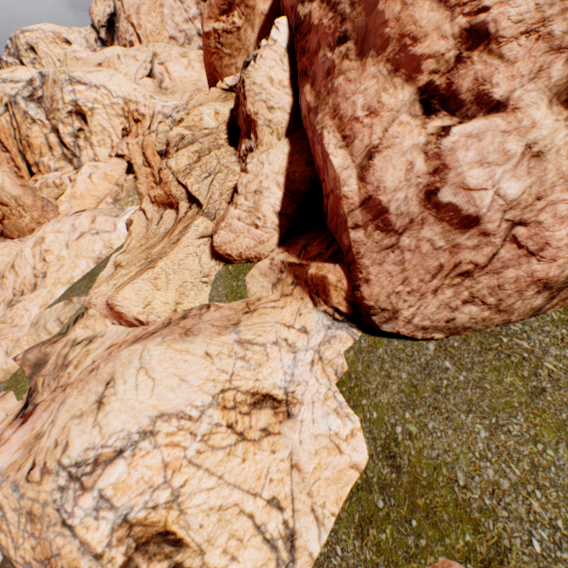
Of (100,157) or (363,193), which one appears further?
(100,157)

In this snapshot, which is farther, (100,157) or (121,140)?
(100,157)

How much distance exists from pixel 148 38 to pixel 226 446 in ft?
336

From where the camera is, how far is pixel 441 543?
10.2ft

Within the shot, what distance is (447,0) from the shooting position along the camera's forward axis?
3318 mm

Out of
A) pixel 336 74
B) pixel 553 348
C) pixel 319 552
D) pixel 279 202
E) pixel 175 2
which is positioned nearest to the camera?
pixel 553 348

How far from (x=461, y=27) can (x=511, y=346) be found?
3.76 m

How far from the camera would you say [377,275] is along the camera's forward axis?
402cm

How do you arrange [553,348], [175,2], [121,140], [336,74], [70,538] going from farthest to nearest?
[175,2], [121,140], [336,74], [553,348], [70,538]

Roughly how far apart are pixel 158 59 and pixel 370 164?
62.7 meters

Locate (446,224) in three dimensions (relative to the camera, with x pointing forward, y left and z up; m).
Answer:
(3.47, -1.99, 0.73)

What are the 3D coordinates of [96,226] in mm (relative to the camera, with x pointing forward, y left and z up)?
(10664, 7048, 2149)

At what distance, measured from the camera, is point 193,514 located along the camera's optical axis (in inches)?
128

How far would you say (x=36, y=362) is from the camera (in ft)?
22.7

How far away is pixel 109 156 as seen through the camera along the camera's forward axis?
31.1m

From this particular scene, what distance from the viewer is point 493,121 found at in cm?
305

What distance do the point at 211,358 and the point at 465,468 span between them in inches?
133

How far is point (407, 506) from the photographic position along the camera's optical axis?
337cm

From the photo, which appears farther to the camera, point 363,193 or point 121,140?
point 121,140

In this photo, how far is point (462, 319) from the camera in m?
3.71

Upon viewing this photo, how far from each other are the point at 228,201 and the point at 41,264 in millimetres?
8154

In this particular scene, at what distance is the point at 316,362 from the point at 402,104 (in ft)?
12.2

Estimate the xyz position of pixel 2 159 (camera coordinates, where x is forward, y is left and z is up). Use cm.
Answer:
(3862, 3832, 1696)
